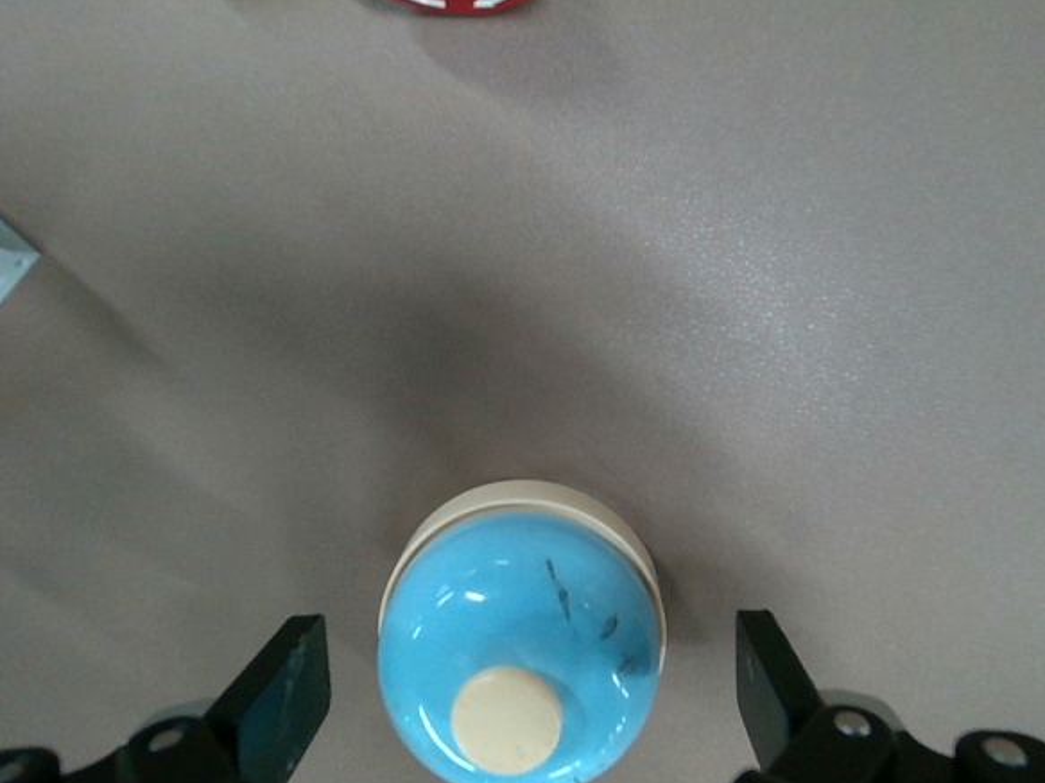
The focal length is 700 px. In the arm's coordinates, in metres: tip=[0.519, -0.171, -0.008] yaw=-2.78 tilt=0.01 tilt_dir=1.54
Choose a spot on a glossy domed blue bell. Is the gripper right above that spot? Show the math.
Glossy domed blue bell: at (522, 647)
Spot straight below the gripper: (531, 624)
Error right in the picture ≈ 0.001 m
Error up in the picture ≈ 0.014 m (measured parallel to the ground, though from here the point appears below the landing spot)
Picture right, in the arm's axes = (cos(yaw), sin(yaw)) = (cos(-2.78), sin(-2.78)) = (-0.935, -0.354)
Picture up, in the arm's axes = (-sin(yaw), cos(yaw)) = (0.354, -0.935)
Move = error right × picture right + error up × picture up = 0.001 × (-0.935, -0.354) + 0.014 × (0.354, -0.935) = (0.004, -0.013) m
New position = tip + move = (0.519, -0.171) + (0.004, -0.013) = (0.523, -0.184) m
Distance to move = √(0.004² + (-0.013)²) = 0.014 m
Lined up (within 0.02 m)? 0.014 < 0.02, so yes
